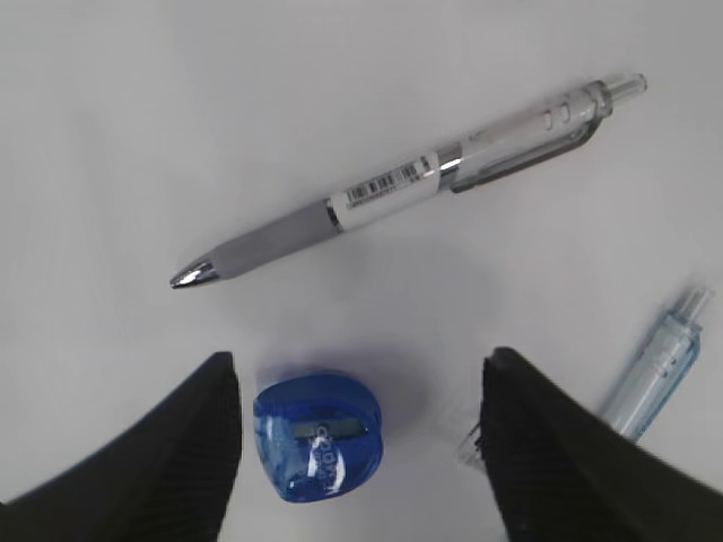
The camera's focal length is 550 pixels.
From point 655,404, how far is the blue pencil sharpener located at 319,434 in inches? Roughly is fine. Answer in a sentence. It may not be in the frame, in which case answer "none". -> Measured point to point, point 655,404 and the blue pencil sharpener located at 319,434 are 4 inches apart.
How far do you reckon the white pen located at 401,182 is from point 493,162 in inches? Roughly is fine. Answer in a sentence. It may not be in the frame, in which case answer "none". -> The estimated distance from point 493,162 to the white pen located at 401,182 is 1 inch.
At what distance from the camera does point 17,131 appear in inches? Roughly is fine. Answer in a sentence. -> Along the camera's viewing axis, point 17,131 is 7 inches out.
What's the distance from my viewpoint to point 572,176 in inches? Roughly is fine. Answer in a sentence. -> Seen from the camera, point 572,176 lies at a depth of 7 inches.
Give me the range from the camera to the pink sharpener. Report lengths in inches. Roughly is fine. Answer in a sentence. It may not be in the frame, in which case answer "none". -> none
